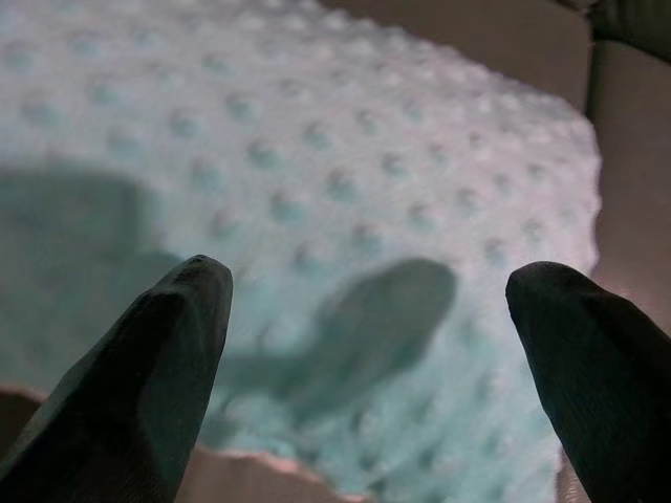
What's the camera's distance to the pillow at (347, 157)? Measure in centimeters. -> 13.7
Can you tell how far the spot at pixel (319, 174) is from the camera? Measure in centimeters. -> 13.5
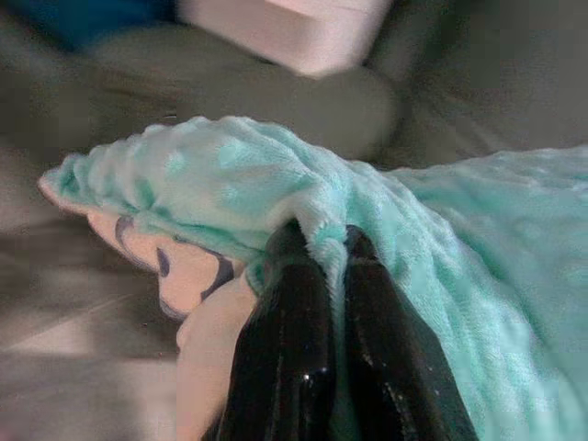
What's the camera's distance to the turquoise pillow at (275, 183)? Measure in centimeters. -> 10.6
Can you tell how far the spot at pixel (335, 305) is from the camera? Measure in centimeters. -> 7.0
